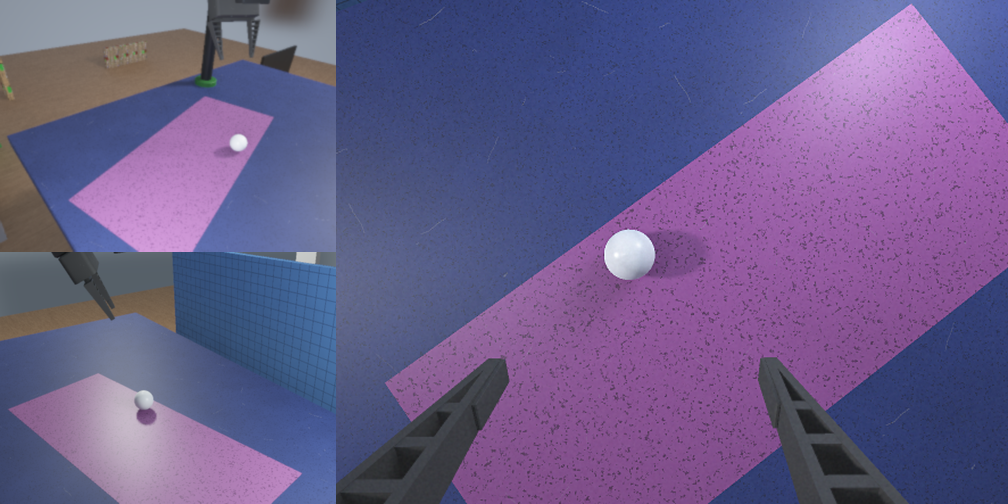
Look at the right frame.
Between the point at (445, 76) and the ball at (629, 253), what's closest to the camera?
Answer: The ball at (629, 253)
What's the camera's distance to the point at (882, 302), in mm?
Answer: 339 millimetres
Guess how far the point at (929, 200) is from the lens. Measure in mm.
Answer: 344 millimetres
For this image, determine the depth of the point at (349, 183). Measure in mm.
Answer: 342 millimetres
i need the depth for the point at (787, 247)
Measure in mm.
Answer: 341 millimetres
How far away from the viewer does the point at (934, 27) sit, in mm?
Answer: 353 millimetres
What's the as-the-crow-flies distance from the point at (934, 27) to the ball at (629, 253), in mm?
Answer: 364 millimetres
